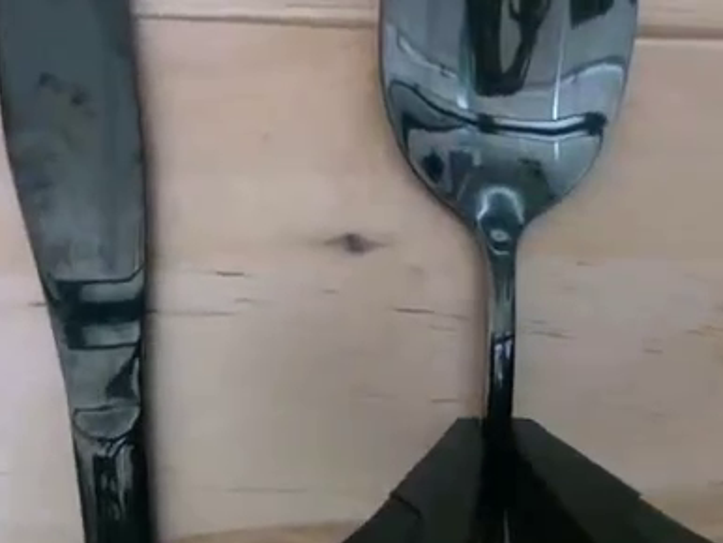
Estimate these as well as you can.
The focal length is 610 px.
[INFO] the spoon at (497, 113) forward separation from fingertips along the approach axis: 1 centimeter
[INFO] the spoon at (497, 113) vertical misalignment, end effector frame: up by 56 mm
